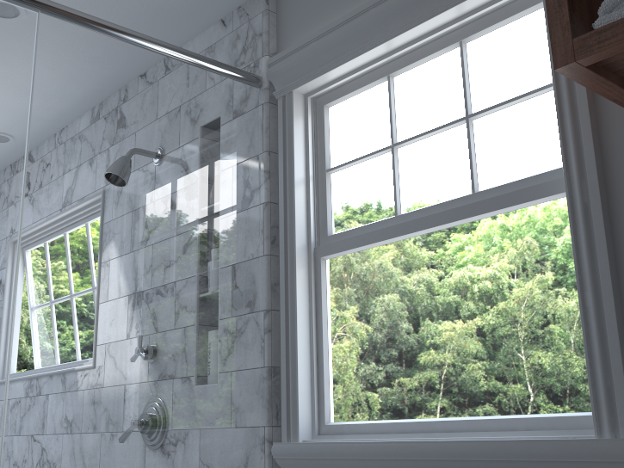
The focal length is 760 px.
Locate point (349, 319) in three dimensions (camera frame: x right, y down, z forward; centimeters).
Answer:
(71, 164, 1463)

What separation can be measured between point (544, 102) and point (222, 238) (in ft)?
10.0

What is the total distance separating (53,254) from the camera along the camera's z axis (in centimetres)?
612

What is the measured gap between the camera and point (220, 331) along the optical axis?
5388mm

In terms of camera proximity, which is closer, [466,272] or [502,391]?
[502,391]

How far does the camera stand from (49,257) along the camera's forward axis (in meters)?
6.12

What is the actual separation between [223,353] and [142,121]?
2.26 metres

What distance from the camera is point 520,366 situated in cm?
1342

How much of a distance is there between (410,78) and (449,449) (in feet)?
8.76

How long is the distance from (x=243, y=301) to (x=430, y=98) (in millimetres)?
2361

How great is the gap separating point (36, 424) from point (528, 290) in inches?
411

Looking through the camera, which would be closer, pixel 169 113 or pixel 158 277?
pixel 158 277

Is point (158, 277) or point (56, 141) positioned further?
point (56, 141)

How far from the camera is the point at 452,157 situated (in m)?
15.4

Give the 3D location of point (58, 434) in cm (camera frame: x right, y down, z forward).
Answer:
(-167, 132, 507)

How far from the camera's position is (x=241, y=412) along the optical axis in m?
5.05

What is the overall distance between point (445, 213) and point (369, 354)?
12662 mm

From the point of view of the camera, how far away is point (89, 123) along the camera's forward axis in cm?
652

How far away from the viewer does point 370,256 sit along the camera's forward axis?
15004mm

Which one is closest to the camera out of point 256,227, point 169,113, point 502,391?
point 256,227

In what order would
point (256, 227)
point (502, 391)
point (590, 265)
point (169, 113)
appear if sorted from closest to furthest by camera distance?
point (590, 265) → point (256, 227) → point (169, 113) → point (502, 391)

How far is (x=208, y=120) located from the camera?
644 centimetres

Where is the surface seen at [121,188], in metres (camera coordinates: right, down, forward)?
(-1.52, -0.36, 6.10)
